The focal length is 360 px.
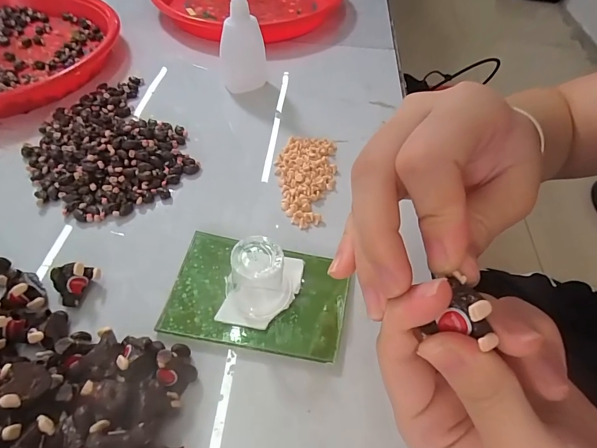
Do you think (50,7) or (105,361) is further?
(50,7)

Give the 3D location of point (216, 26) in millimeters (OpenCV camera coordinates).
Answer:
(-89, -212, 369)

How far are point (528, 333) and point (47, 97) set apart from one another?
388 mm

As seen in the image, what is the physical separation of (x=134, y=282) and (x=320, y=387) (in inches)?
5.12

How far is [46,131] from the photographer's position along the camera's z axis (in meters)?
0.288

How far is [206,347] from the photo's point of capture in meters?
0.201

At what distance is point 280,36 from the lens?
39.2cm

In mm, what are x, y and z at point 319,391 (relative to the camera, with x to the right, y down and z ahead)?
(10, 87, 192)

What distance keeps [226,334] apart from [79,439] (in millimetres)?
77

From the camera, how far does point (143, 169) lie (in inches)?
10.25

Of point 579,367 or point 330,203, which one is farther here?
point 579,367

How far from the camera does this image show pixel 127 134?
0.922 ft

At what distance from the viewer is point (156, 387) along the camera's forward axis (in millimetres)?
175

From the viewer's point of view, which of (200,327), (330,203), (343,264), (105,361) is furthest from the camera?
(330,203)

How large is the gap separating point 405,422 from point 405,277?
0.059 metres

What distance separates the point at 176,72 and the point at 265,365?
0.965 ft

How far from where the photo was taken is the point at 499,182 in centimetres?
14.9

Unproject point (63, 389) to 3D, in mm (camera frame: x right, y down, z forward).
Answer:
(-109, 76, 166)

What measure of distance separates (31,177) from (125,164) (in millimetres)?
69

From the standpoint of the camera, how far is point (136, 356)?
0.178m

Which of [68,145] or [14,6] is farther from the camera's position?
[14,6]

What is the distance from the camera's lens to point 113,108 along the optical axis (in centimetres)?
30.7

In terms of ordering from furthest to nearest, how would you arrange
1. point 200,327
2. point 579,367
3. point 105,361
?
point 579,367 → point 200,327 → point 105,361
